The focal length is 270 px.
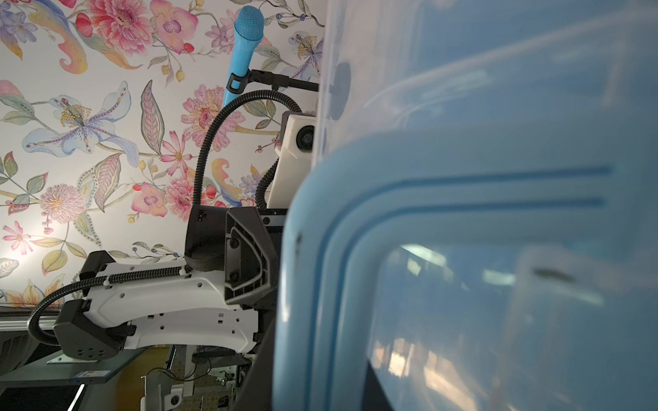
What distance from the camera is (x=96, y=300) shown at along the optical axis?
0.298 meters

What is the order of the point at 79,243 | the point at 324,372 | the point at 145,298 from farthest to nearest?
the point at 79,243
the point at 145,298
the point at 324,372

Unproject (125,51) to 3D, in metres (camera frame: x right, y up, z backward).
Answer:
(-0.451, 0.320, -0.534)

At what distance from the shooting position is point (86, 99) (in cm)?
54.8

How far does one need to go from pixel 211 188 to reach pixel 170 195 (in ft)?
0.347

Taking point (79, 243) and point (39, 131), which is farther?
point (79, 243)

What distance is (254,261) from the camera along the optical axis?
192 mm

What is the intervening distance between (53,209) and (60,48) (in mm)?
360

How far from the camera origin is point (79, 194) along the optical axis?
0.619 metres

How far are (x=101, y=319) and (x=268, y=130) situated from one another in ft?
1.663

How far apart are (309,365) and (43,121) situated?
825mm

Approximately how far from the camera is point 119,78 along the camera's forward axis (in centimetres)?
55.0

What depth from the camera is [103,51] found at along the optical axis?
52.3 centimetres

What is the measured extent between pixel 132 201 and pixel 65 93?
265mm

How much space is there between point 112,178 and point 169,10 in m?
0.402

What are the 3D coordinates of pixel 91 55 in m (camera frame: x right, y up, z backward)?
(-0.517, 0.305, -0.520)

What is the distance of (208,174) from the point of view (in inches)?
27.02

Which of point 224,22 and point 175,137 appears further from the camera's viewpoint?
point 175,137

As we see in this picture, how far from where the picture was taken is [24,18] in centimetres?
46.5

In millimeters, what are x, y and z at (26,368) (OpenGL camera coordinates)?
(-688, -347, -587)

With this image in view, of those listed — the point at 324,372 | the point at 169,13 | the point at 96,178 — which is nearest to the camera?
the point at 324,372

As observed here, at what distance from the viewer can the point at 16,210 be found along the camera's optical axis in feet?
1.948

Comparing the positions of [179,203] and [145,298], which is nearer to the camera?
[145,298]
